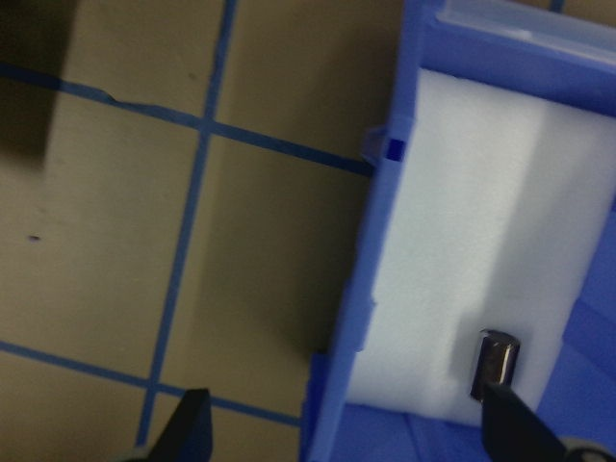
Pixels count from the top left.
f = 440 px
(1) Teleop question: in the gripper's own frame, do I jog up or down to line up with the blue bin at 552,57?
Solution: up
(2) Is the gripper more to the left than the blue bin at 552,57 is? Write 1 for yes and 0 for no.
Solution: 1
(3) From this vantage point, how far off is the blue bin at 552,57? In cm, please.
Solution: 27.4
